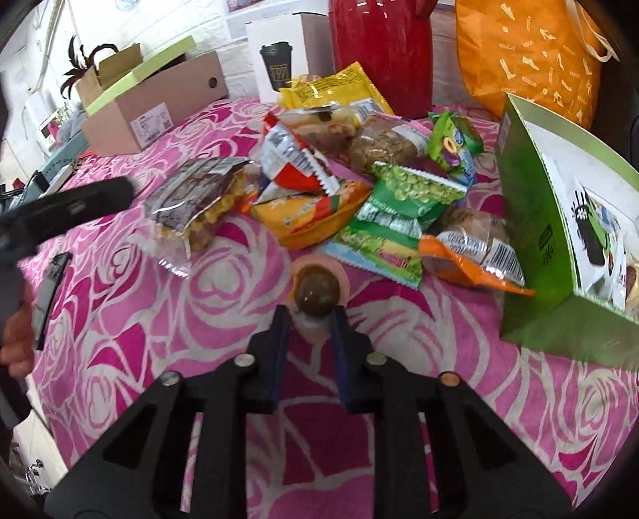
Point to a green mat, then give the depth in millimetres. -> I can't find the green mat in this picture.
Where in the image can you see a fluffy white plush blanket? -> I don't see the fluffy white plush blanket anywhere in the frame.
